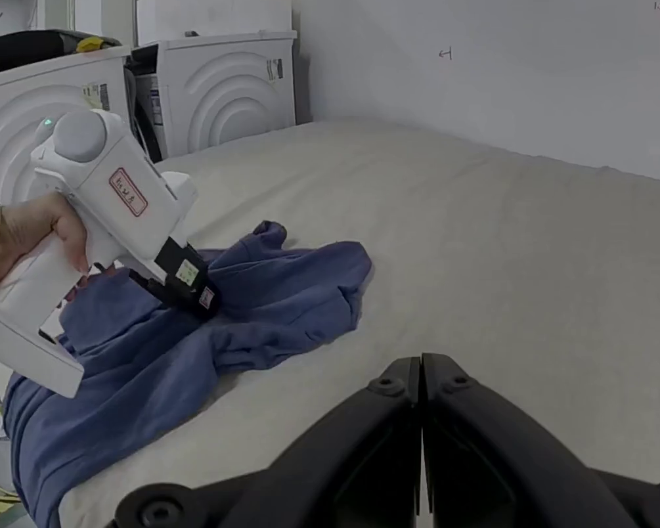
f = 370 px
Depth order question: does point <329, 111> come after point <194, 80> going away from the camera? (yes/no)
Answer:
yes
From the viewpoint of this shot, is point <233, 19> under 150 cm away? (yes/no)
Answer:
yes
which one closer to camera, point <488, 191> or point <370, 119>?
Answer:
point <488, 191>
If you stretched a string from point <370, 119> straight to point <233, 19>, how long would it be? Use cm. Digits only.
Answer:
60.9
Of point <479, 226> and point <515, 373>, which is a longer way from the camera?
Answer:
point <479, 226>
